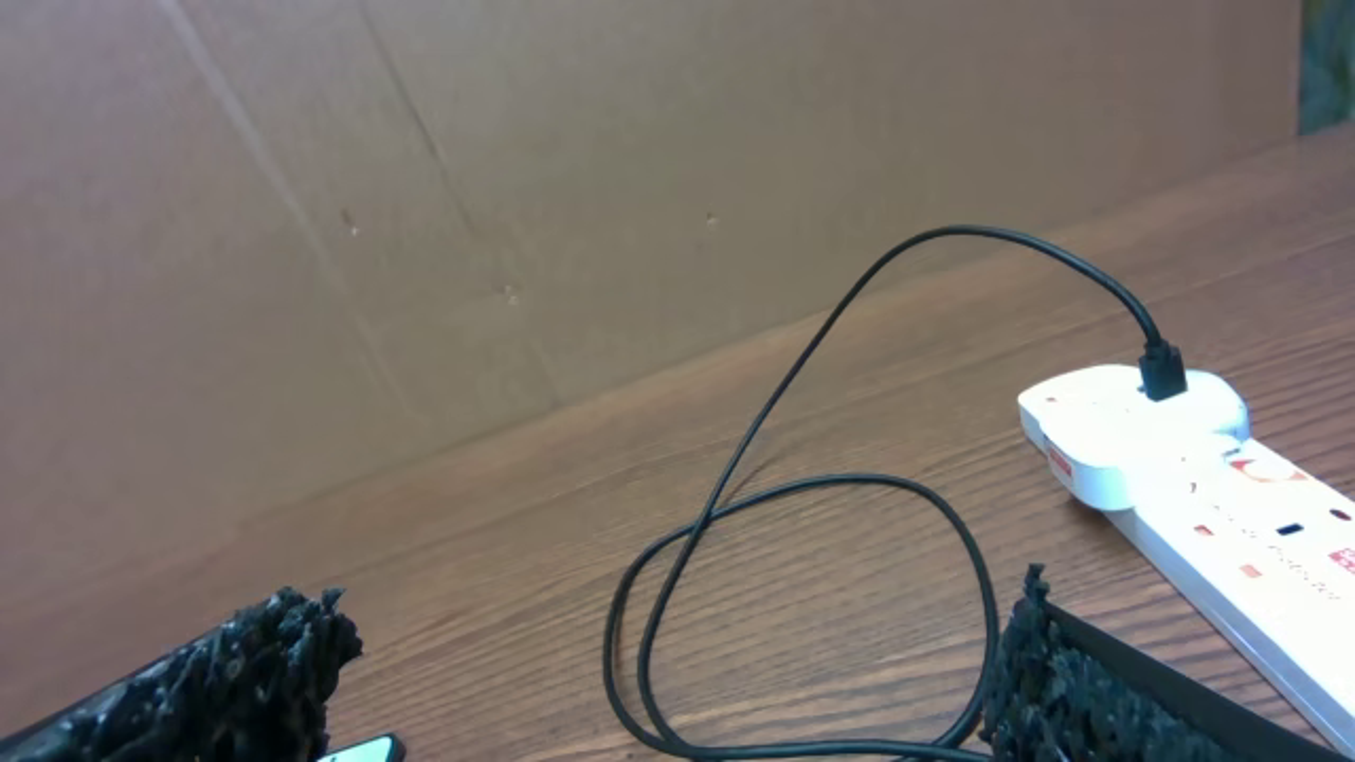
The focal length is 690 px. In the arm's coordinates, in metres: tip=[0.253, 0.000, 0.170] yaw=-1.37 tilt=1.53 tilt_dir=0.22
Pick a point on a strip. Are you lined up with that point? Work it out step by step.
Strip: at (1241, 519)
Going straight down, the gripper lands: below the picture
Offset right in the picture ≈ 0.166 m
Offset up in the picture ≈ 0.137 m
Picture right, in the arm's axes = (cos(yaw), sin(yaw)) = (cos(-1.37), sin(-1.37)) = (0.199, -0.980)
Picture up, in the arm's axes = (-sin(yaw), cos(yaw)) = (0.980, 0.199)
Move = offset right × picture right + offset up × picture up = 0.166 × (0.199, -0.980) + 0.137 × (0.980, 0.199) = (0.167, -0.135) m
Target = tip + move = (0.253, 0.000) + (0.167, -0.135) = (0.420, -0.135) m
Length of the move = √(0.167² + (-0.135)²) = 0.215 m
Lined up (within 0.02 m)? 0.215 ≥ 0.02, so no
